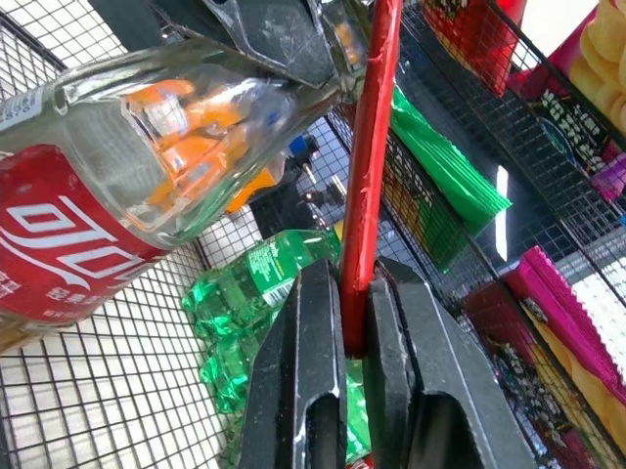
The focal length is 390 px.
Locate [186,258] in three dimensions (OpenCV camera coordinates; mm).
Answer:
(-124, 25, 393)

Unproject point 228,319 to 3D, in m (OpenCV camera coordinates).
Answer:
(-0.068, 0.072, 0.325)

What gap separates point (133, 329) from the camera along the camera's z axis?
247 millimetres

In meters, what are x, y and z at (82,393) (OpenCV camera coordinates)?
(-0.108, 0.076, 0.182)

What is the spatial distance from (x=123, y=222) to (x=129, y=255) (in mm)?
11

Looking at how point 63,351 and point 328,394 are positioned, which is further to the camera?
point 63,351

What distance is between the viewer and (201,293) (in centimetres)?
33.2

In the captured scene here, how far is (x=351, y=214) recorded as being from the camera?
85 millimetres

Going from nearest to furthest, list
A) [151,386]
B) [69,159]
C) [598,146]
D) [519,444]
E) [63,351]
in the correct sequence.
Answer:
[519,444] < [69,159] < [63,351] < [151,386] < [598,146]

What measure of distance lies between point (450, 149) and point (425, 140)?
0.01m

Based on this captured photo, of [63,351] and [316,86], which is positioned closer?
[316,86]

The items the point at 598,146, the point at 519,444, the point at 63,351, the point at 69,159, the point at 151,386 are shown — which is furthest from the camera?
the point at 598,146

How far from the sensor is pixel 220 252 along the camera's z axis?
471mm

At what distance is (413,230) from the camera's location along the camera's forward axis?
332 millimetres

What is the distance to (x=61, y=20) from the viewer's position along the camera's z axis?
0.37 metres

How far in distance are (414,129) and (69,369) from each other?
8.73 inches

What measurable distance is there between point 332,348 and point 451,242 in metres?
0.21

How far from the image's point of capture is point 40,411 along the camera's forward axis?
0.518 ft

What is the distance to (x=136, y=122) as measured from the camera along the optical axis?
3.20 inches

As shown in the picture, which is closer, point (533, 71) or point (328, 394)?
point (328, 394)

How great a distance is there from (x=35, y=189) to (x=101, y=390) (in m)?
0.15

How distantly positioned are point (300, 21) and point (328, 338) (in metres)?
0.07

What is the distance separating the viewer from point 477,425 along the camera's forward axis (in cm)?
5.4
